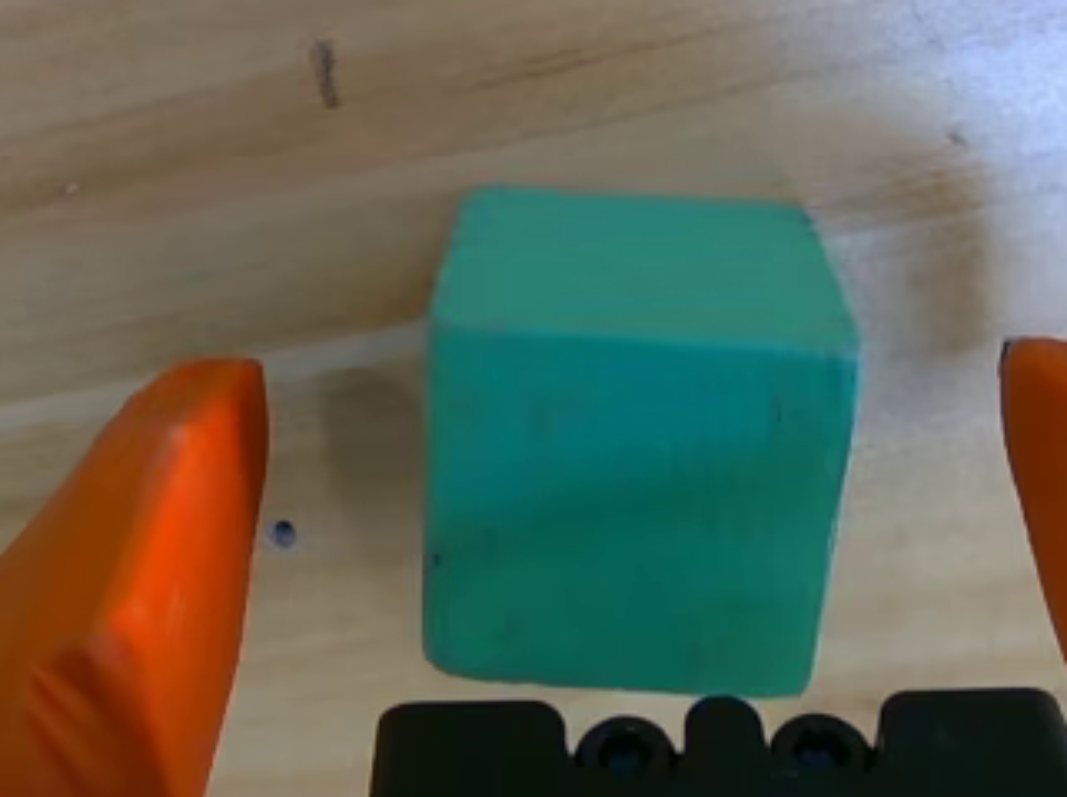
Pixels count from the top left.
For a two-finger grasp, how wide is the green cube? 0.040 metres
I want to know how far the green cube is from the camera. 0.122 metres
